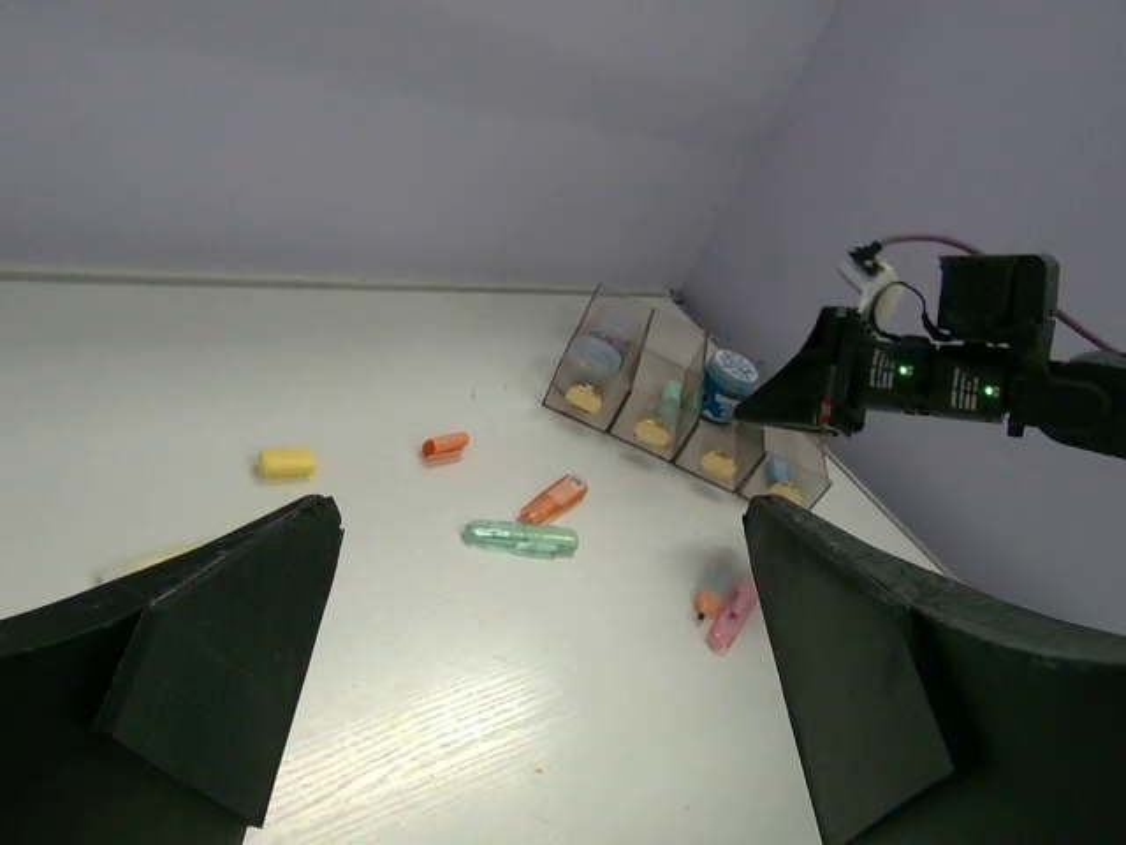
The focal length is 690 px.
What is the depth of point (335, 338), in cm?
69.4
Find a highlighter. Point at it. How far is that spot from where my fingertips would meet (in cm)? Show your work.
Where the fingertips would meet: at (540, 508), depth ≈ 14.9 cm
Highlighter: at (518, 537), depth ≈ 57.7 cm
Forward = object depth - fingertip depth = 57.7 - 14.9 = 42.8 cm
Right of the fingertips ≈ -3.6 cm
Down from the fingertips ≈ 7.1 cm
Total distance = sqrt(forward^2 + right^2 + down^2) = sqrt(42.8^2 + (-3.6)^2 + 7.1^2) = 43.5 cm
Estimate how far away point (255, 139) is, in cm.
65.0
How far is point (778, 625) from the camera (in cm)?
13.1
